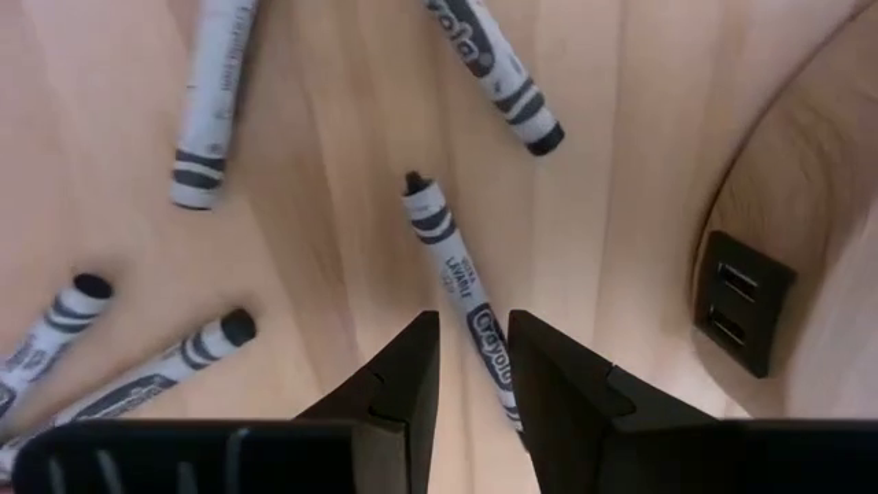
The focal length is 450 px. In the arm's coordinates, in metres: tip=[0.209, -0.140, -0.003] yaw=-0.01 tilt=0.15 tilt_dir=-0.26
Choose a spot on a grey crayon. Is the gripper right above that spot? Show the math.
Grey crayon: at (468, 22)
Spot straight below the gripper: (477, 320)
Offset right in the picture ≈ -0.007 m
Offset up in the picture ≈ 0.066 m
Picture right, in the arm's axes = (cos(yaw), sin(yaw)) = (cos(-0.01), sin(-0.01)) = (1.000, -0.010)
Picture up, in the arm's axes = (-sin(yaw), cos(yaw)) = (0.010, 1.000)
Move = offset right × picture right + offset up × picture up = -0.007 × (1.000, -0.010) + 0.066 × (0.010, 1.000) = (-0.006, 0.066) m
New position = tip + move = (0.209, -0.140) + (-0.006, 0.066) = (0.203, -0.074) m
Distance to move = √((-0.006)² + 0.066²) = 0.066 m
Lined up (within 0.02 m)? 0.066 ≥ 0.02, so no
